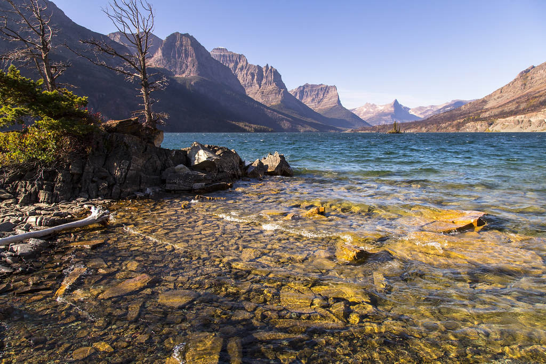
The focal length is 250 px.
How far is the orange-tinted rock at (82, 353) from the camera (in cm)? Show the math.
Edge pixels: (72, 357), (94, 349)
Actual size ≈ 29.7 cm
Size in the image = √((94 − 72)² + (357 − 349)²) = 23 px
Distance from the camera = focal length × actual size ÷ size in the image = 250 × 29.7 ÷ 23 = 322.8 cm
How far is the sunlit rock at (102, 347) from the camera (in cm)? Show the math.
Edge pixels: (92, 346), (113, 349)
Actual size ≈ 28.9 cm
Size in the image = √((113 − 92)² + (349 − 346)²) = 21 px
Distance from the camera = focal length × actual size ÷ size in the image = 250 × 28.9 ÷ 21 = 344.0 cm
